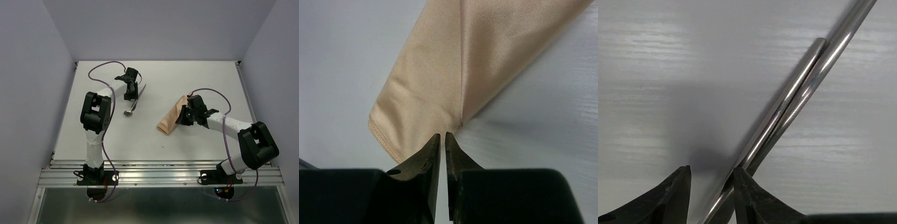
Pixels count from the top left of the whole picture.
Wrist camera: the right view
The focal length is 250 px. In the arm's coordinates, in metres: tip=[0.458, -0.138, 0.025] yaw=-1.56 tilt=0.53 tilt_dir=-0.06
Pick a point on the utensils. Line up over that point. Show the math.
Utensils: pixel (794, 92)
Going straight down, the gripper lands at: (711, 166)
Error right in the image ~ 0.048 m
Error up in the image ~ 0.047 m
Image right, in the arm's axes = (cos(yaw), sin(yaw)) = (cos(-1.56), sin(-1.56)) = (0.011, -1.000)
Image up, in the arm's axes = (-sin(yaw), cos(yaw)) = (1.000, 0.011)
Move = error right * image right + error up * image up = 0.048 * (0.011, -1.000) + 0.047 * (1.000, 0.011) = (0.048, -0.047) m
New position = tip + move = (0.458, -0.138) + (0.048, -0.047) = (0.506, -0.185) m
Length of the move = sqrt(0.048**2 + (-0.047)**2) = 0.067 m
Lined up already (within 0.02 m)? 0.067 >= 0.02, so no
